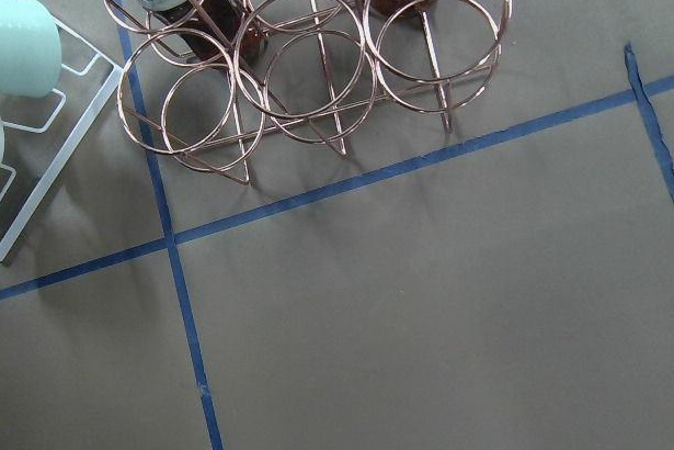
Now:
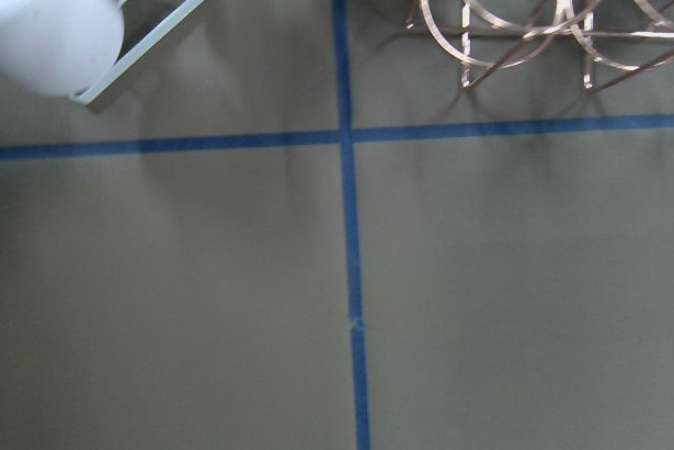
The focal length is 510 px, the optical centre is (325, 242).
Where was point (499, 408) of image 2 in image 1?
[334, 447]
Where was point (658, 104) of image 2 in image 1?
[411, 150]
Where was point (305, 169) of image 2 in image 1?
[146, 273]
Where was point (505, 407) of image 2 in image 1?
[340, 445]
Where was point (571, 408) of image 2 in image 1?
[400, 438]
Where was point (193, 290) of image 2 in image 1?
[84, 383]
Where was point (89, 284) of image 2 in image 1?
[18, 392]
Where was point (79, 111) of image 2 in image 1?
out of view
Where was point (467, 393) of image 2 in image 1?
[304, 436]
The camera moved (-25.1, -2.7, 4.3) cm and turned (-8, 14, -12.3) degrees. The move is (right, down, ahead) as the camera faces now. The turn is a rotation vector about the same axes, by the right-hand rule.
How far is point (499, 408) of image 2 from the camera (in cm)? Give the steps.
Match in image 1: (334, 447)
Lens distortion: small
Without the rotation = (334, 447) rotated by (8, -14, 12.3) degrees = (174, 358)
Parallax in x = 174 − 499 = -325 px
Pixels from centre = 174 − 325 = -151 px
Depth = (focal length × move right − pixels from centre × move ahead) ÷ parallax = (510 × (-25.1) − (-151) × 4.3) ÷ (-325) = (-12801 − (-649.3)) ÷ (-325) = -12151.7 ÷ (-325) = 37.4 cm
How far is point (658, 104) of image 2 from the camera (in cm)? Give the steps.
Match in image 1: (411, 150)
Lens distortion: small
Without the rotation = (411, 150) rotated by (8, -14, 12.3) degrees = (313, 84)
Parallax in x = 313 − 658 = -345 px
Pixels from centre = 313 − 325 = -12 px
Depth = (focal length × move right − pixels from centre × move ahead) ÷ parallax = (510 × (-25.1) − (-12) × 4.3) ÷ (-345) = (-12801 − (-51.6)) ÷ (-345) = -12749.4 ÷ (-345) = 37.0 cm
